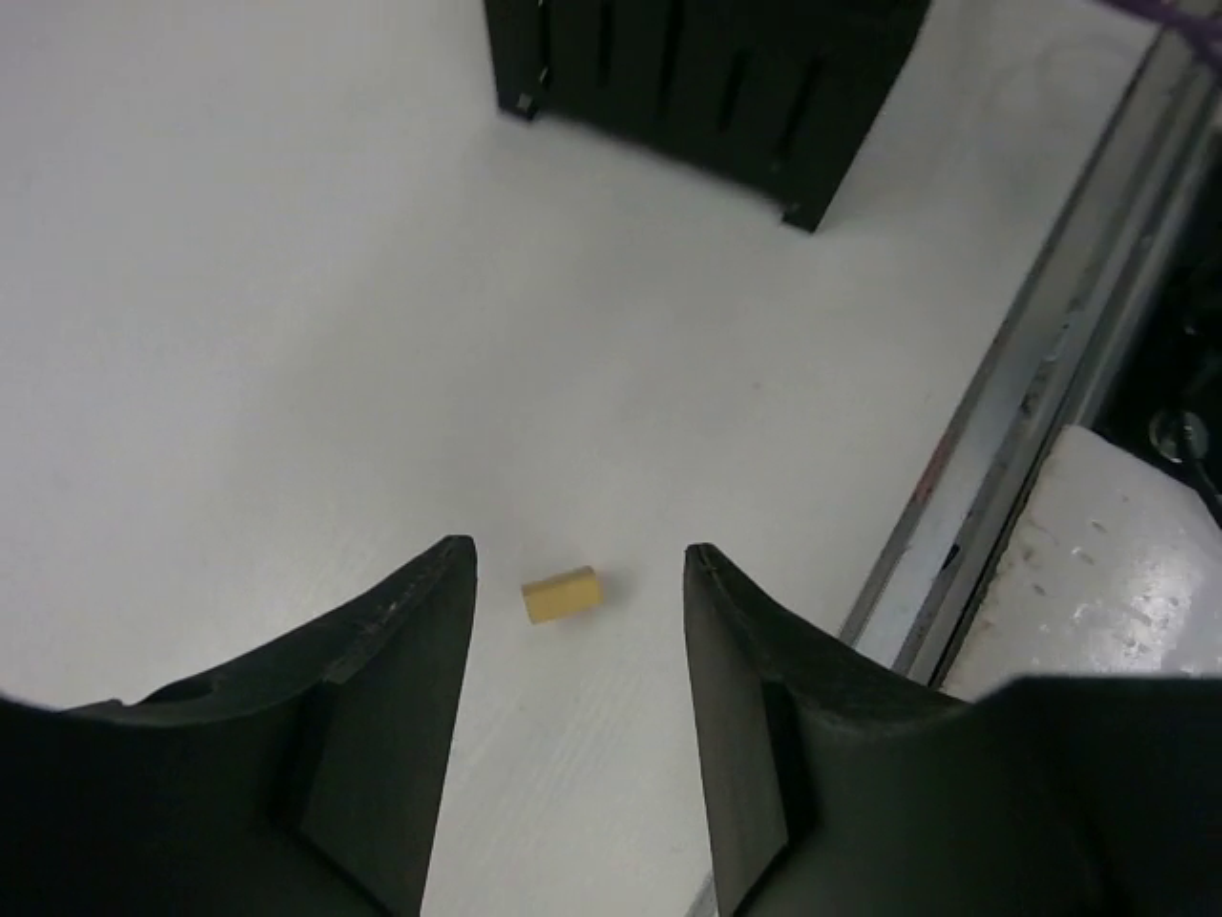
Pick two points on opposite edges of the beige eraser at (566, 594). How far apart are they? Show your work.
True size ≈ 3.2 cm
Opposite edges: (527, 606), (600, 584)
Apparent size = √((600 − 527)² + (606 − 584)²) = 76 px
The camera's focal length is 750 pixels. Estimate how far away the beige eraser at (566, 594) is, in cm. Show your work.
Distance = focal length × true size / apparent size = 750 × 3.2 / 76 = 31.6 cm
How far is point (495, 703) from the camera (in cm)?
33.3
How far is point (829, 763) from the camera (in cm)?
5.6
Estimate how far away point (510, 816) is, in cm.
32.2
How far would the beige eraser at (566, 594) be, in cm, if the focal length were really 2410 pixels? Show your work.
Distance = focal length × true size / apparent size = 2410 × 3.2 / 76 = 101.5 cm
